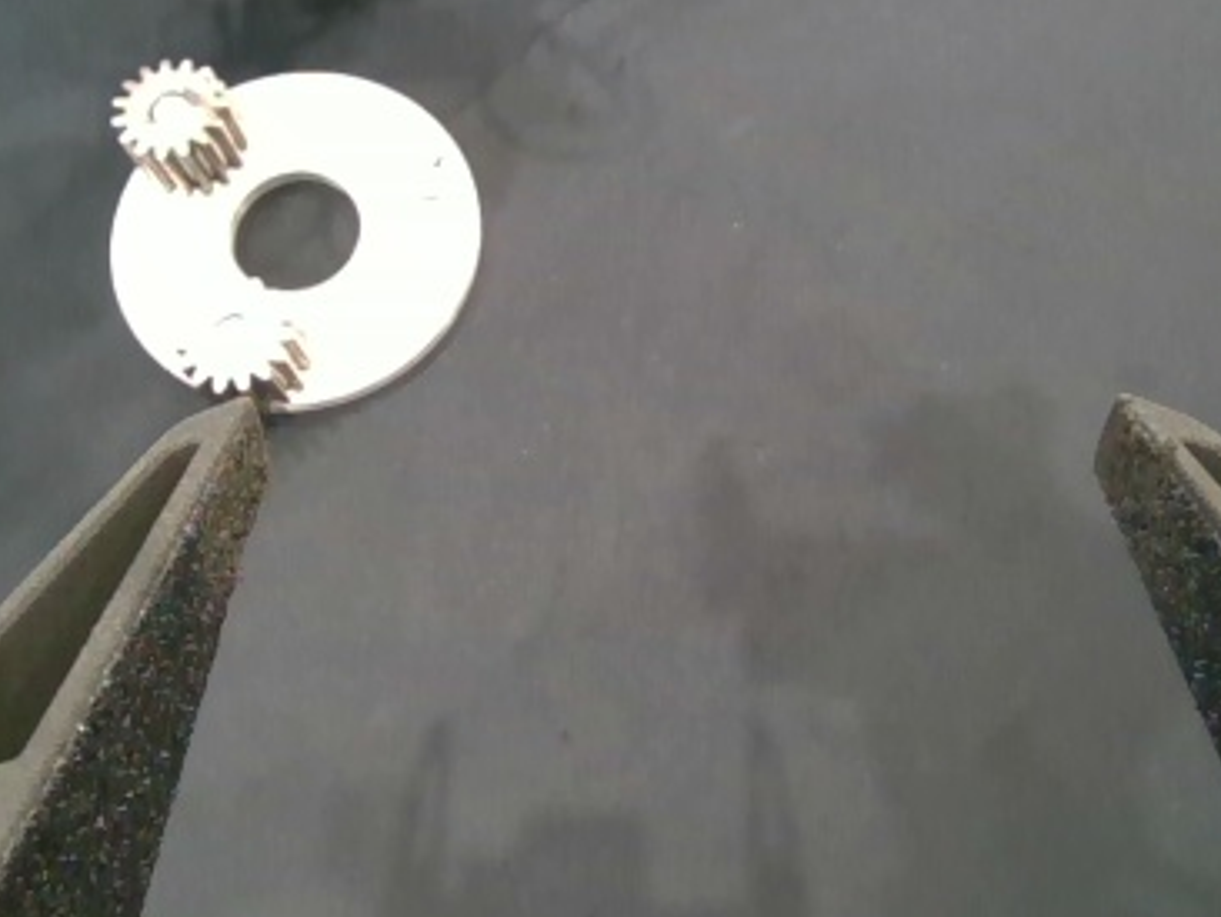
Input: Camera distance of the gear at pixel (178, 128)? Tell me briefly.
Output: Its depth is about 15.3 inches.
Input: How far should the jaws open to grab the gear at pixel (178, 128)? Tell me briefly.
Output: Maybe 1.5 inches.
